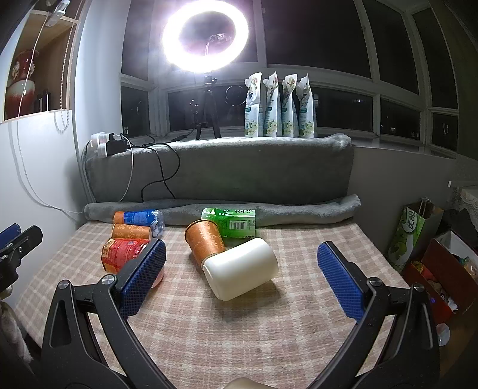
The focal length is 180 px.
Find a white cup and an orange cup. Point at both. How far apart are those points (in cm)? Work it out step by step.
White cup: pixel (236, 270), depth ~ 22.8 cm
Orange cup: pixel (203, 238), depth ~ 30.6 cm
Offset across the image ~ 6.3 cm
Depth offset = 30.6 - 22.8 = 7.8 cm
Total distance = sqrt(offset across the image**2 + depth offset**2) = sqrt(6.3**2 + 7.8**2) = 10.0 cm
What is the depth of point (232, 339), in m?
0.18
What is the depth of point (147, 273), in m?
0.08
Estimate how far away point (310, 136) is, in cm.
56.8
